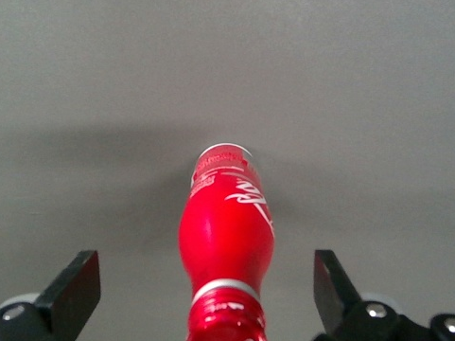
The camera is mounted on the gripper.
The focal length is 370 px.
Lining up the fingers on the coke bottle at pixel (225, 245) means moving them 10 mm to the right and 8 mm up.
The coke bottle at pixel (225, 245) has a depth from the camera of 147 mm.
